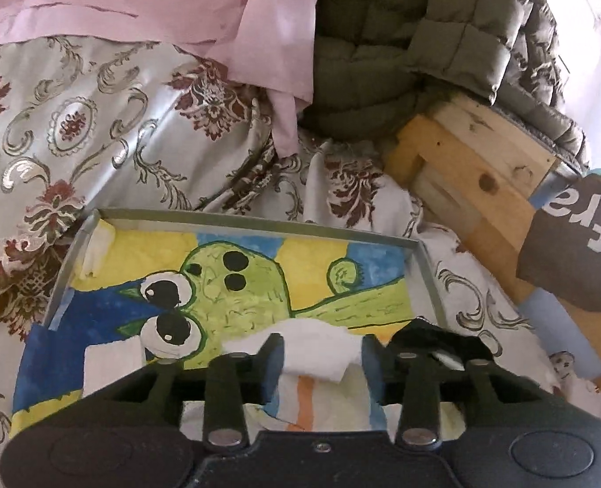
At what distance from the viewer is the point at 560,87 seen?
1.607 feet

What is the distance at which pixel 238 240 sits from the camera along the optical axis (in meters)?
0.335

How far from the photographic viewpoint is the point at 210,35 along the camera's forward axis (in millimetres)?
558

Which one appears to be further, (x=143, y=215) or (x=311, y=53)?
(x=311, y=53)

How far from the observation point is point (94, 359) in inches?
8.23

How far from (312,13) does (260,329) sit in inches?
17.93

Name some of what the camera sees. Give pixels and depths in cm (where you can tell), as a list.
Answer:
- patterned bedspread [99,135]: 30.8 cm
- shallow metal tray [430,277]: 32.6 cm
- brown lettered garment [584,241]: 26.2 cm
- black sock [443,338]
- white cloth [315,347]

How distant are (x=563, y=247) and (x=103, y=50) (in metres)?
0.634

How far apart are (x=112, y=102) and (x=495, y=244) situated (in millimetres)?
506

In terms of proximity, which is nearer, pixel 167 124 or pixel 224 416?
pixel 224 416

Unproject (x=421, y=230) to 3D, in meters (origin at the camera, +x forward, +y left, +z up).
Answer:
(0.366, -0.140, 0.017)

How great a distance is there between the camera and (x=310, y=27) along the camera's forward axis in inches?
16.93

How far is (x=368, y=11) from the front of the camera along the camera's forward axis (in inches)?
17.14

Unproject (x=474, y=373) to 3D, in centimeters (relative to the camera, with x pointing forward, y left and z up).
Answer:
(8.4, -5.2, -3.9)

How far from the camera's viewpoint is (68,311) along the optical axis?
0.231m

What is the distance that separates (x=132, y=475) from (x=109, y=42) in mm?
511

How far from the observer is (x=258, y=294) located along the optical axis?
1.006ft
